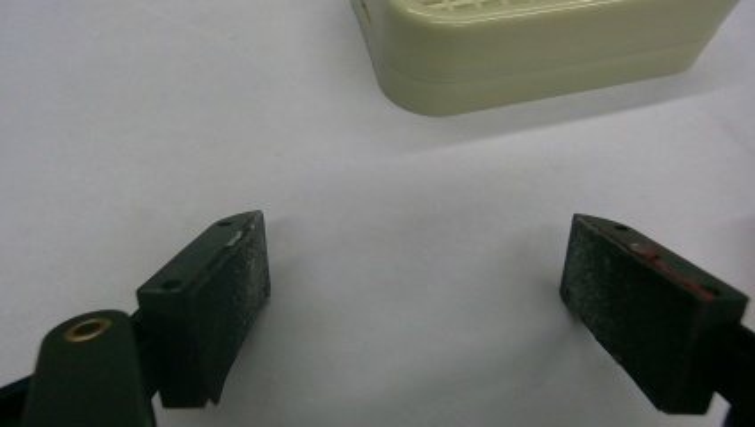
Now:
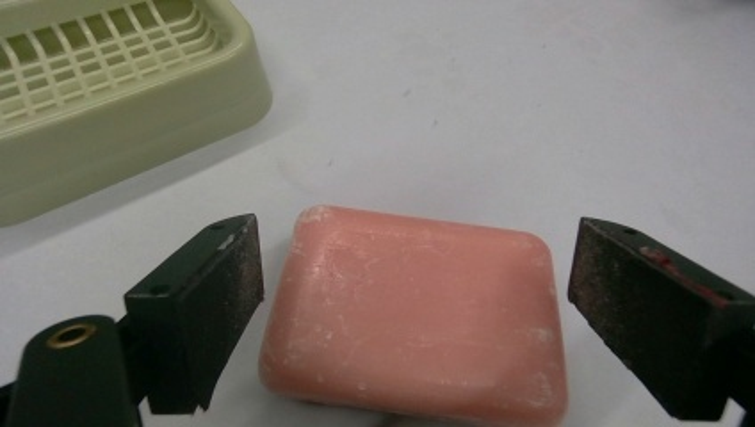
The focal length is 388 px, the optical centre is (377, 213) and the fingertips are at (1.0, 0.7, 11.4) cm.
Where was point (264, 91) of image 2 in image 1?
[707, 38]
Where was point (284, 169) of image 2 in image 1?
[732, 132]
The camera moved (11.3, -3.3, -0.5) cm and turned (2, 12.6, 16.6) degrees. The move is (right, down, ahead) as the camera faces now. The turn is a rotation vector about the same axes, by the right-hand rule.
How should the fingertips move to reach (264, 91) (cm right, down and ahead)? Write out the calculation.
In image 1: (707, 38)
Lens distortion: small
Corrected for the turn = (707, 38) rotated by (-2, -12.6, -16.6) degrees = (529, 12)
Shift in x = 529 - 264 = 265 px
Pixels from centre = 529 - 377 = 152 px
Depth = (focal length * move right - pixels from centre * move ahead) / shift = (388 * 11.3 - 152 * (-0.5)) / 265 = (4384.4 - (-76)) / 265 = 4460.4 / 265 = 16.8 cm
Right of the camera = (x - centre x) * depth / focal length = (264 - 377) * 16.8 / 388 = -4.9 cm
Down from the camera = (y - centre y) * depth / focal length = (91 - 213) * 16.8 / 388 = -5.3 cm
From the fingertips = (right, down, depth) - fingertips = (-4.9, -5.3, 16.8) - (1.0, 0.7, 11.4) = (-5.9, -6.0, 5.4) cm
Would the fingertips close on that exact spot? no
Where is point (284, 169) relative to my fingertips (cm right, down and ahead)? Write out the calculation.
In image 1: (732, 132)
Lens distortion: small
Corrected for the turn = (732, 132) rotated by (-2, -12.6, -16.6) degrees = (570, 84)
Shift in x = 570 - 284 = 286 px
Pixels from centre = 570 - 377 = 193 px
Depth = (focal length * move right - pixels from centre * move ahead) / shift = (388 * 11.3 - 193 * (-0.5)) / 286 = (4384.4 - (-96.5)) / 286 = 4480.9 / 286 = 15.7 cm
Right of the camera = (x - centre x) * depth / focal length = (284 - 377) * 15.7 / 388 = -3.8 cm
Down from the camera = (y - centre y) * depth / focal length = (169 - 213) * 15.7 / 388 = -1.8 cm
From the fingertips = (right, down, depth) - fingertips = (-3.8, -1.8, 15.7) - (1.0, 0.7, 11.4) = (-4.8, -2.5, 4.3) cm
Would the fingertips close on that exact spot? no
